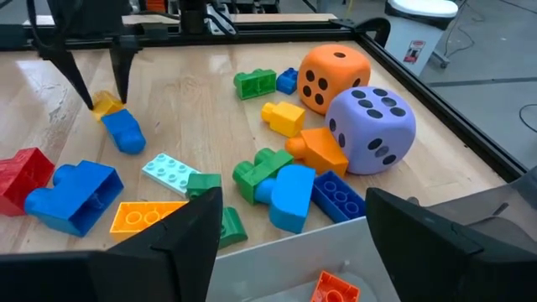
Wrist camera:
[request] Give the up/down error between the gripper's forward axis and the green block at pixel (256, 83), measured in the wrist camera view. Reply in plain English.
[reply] Nudge it 0.7 centimeters up.
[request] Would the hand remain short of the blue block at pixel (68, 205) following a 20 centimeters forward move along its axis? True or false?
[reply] false
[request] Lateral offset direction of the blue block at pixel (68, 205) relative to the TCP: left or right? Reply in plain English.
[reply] Left for the blue block at pixel (68, 205).
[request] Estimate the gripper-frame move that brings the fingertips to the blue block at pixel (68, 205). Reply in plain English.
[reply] You'd move 18.9 centimeters left, 7.2 centimeters down and 11.0 centimeters forward.
